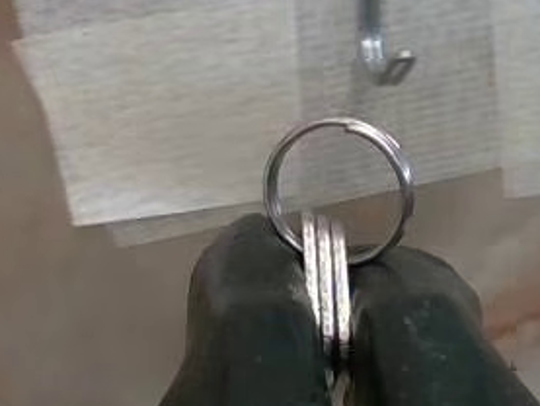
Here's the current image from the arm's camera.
Work out how far the surface at (45, 270) is from the surface at (219, 213). 28 mm
From where this photo was taken, how far away is the surface at (482, 55)? 112 mm
Check whether the surface at (515, 297) lies at a greater depth than the surface at (219, 213). True or false? true
Estimate depth: the surface at (45, 270). 119 mm
How far from the camera would you say the surface at (20, 315) is? 122 mm
What's the depth to the surface at (96, 108)? 107 mm
